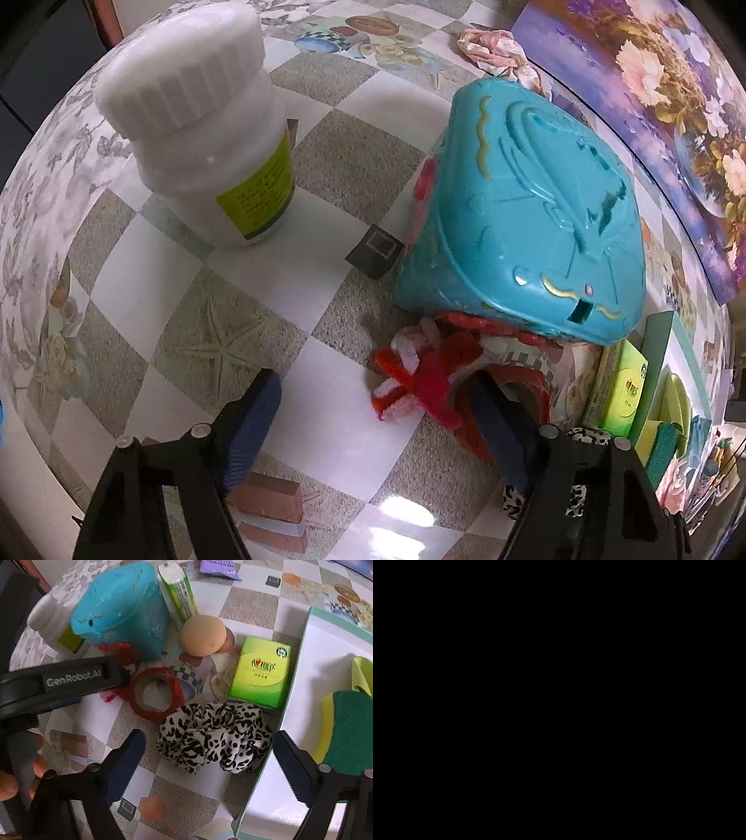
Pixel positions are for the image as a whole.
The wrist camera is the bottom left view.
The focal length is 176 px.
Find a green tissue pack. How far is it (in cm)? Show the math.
Location: (261, 671)
Edge pixels: (236, 665), (287, 678)
Size in the image = √((287 - 236)² + (678 - 665)²) = 53 px
True size ≈ 4.5 cm
Depth = focal length × true size / size in the image = 176 × 4.5 / 53 = 14.9 cm
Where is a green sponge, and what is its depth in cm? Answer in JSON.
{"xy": [353, 732], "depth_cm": 10.4}
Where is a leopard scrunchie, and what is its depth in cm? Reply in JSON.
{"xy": [213, 738], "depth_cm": 12.1}
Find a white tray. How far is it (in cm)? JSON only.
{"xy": [319, 657], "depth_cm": 16.2}
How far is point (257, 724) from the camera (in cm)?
13.6
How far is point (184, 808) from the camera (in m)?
0.133
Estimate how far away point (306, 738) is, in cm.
13.8
